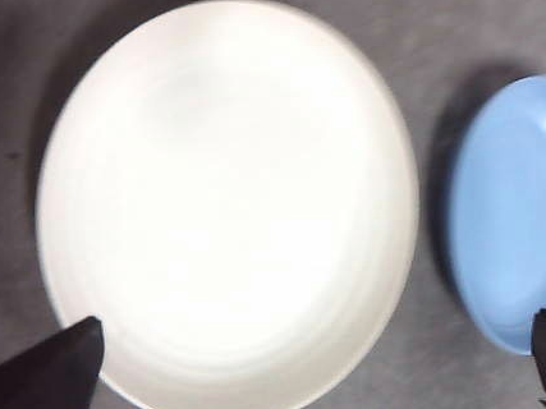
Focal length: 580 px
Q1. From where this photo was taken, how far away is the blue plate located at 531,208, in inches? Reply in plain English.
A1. The distance between the lens and the blue plate located at 531,208 is 16.8 inches.

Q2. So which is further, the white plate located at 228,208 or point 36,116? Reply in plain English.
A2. Between the white plate located at 228,208 and point 36,116, the object deeper in the scene is the white plate located at 228,208.

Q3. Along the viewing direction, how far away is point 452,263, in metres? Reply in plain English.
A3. Point 452,263 sits 0.365 metres from the camera.

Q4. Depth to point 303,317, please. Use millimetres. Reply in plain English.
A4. Relative to the camera, point 303,317 sits at a depth of 324 millimetres.

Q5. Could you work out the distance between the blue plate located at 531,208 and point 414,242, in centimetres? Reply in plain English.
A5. A straight line from the blue plate located at 531,208 to point 414,242 would be 11.8 centimetres long.

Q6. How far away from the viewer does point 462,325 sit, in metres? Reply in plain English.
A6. The range from the camera to point 462,325 is 0.405 metres.

